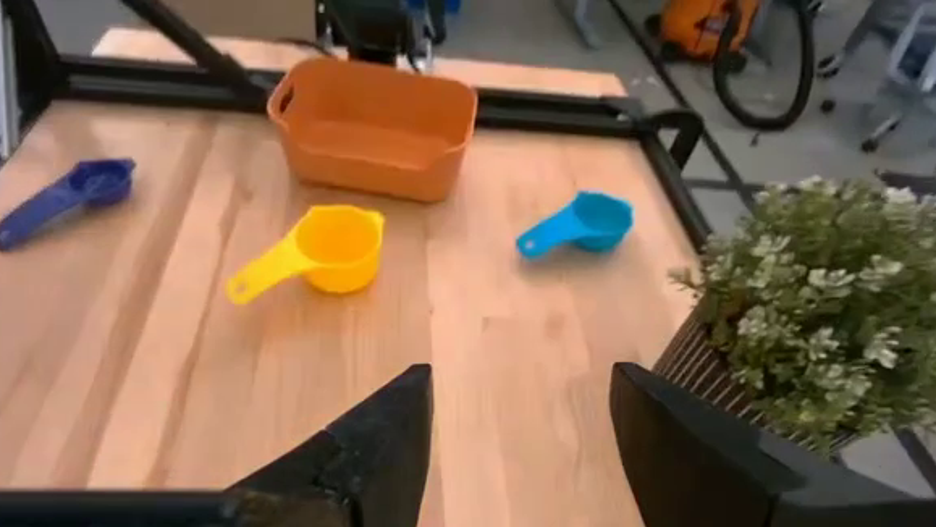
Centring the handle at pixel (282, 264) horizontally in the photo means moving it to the right.
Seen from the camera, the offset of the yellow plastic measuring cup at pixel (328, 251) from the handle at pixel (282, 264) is 25 mm to the right, 14 mm up and 48 mm forward.
